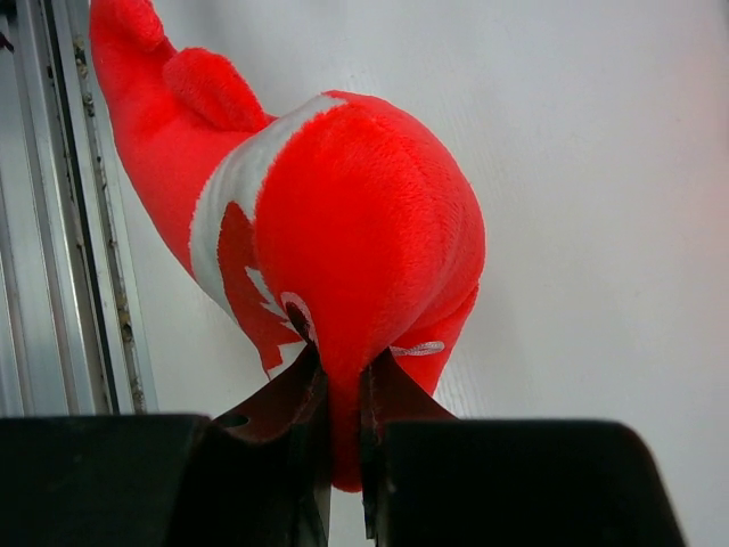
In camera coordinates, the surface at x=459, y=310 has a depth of 15 centimetres.
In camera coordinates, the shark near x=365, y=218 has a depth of 11 centimetres.
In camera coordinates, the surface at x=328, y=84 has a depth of 34 centimetres.
